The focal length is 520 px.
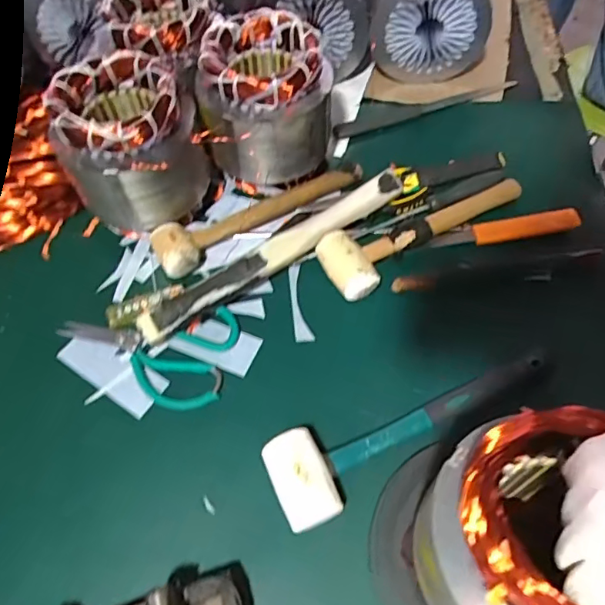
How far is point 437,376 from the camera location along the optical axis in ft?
1.709

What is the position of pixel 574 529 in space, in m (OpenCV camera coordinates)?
(0.141, 0.118, 0.271)

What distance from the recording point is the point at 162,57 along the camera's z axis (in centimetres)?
59.0

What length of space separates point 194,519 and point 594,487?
332 millimetres

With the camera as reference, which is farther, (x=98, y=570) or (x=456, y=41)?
(x=456, y=41)

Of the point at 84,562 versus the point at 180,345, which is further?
the point at 180,345

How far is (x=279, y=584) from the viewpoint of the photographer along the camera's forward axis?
442 mm

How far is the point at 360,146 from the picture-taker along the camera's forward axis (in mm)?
690

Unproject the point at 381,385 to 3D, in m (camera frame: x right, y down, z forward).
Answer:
(0.079, 0.083, 0.525)

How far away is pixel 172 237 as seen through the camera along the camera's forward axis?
570mm

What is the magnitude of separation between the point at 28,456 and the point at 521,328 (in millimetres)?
499

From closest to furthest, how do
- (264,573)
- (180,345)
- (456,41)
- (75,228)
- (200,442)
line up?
(264,573) < (200,442) < (180,345) < (75,228) < (456,41)

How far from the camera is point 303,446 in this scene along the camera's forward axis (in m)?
0.447

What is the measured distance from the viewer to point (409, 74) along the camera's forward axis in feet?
2.500

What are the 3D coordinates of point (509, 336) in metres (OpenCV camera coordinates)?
(0.209, 0.035, 0.527)

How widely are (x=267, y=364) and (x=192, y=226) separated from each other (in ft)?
0.681

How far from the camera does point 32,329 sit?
0.567 m

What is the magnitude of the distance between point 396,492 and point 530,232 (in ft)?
1.075

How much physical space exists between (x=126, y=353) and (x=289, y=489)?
224 millimetres

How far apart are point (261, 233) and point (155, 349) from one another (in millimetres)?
185

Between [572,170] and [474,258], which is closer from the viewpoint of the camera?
[474,258]

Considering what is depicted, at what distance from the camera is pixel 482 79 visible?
2.457ft

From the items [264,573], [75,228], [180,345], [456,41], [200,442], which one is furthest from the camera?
[456,41]
